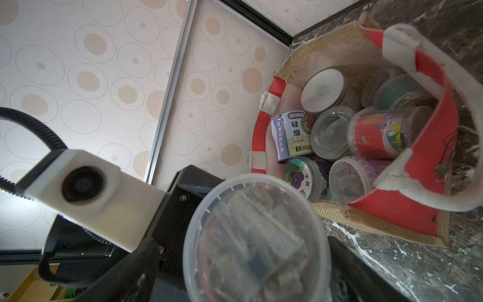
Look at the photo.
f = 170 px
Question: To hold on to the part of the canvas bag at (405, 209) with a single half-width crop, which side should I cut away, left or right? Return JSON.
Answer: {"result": "left"}

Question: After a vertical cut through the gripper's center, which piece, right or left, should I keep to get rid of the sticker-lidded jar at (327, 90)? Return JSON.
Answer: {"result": "left"}

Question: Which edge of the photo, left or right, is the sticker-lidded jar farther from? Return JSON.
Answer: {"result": "left"}

